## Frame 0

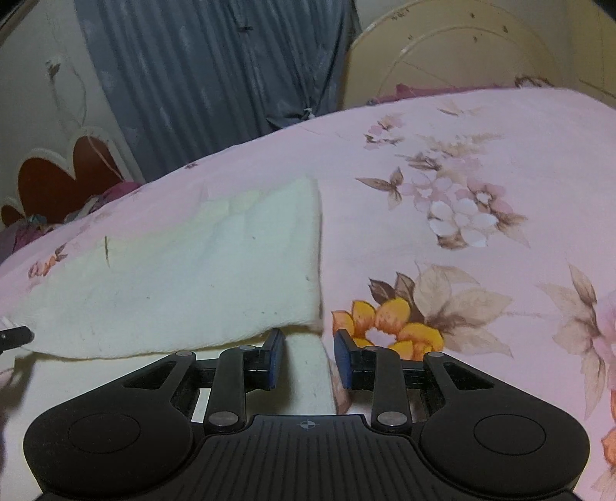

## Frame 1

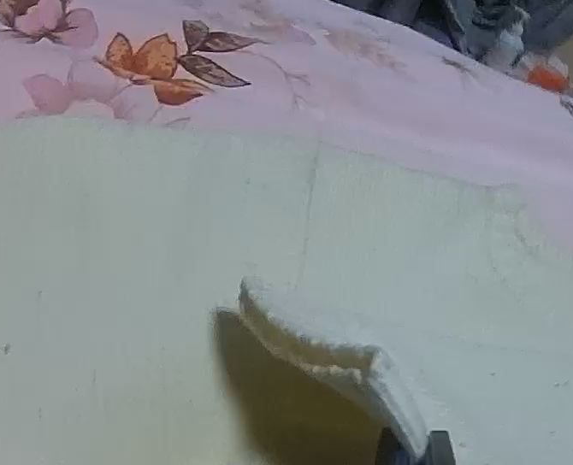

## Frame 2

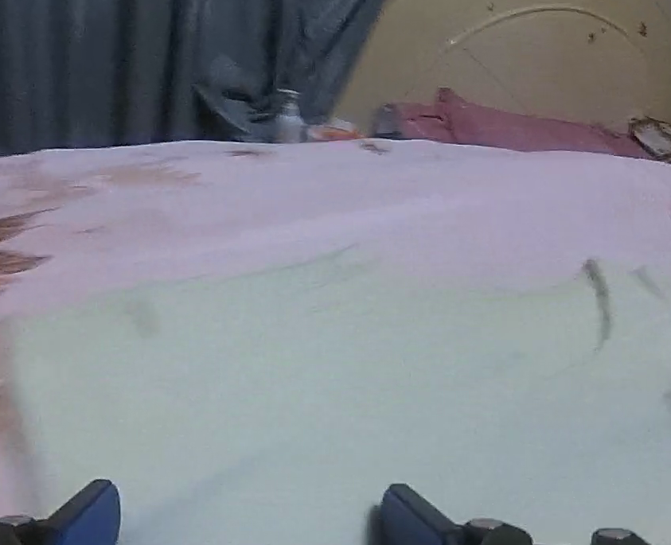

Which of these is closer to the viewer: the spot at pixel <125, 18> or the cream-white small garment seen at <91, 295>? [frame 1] The cream-white small garment seen at <91, 295>
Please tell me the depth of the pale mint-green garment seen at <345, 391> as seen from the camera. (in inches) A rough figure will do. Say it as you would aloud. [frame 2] Seven inches
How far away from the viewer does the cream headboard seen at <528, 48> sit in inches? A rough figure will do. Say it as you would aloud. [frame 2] Sixty-five inches
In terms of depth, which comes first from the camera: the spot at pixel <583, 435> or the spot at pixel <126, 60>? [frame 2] The spot at pixel <583, 435>
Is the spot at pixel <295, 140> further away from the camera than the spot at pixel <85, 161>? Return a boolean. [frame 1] True
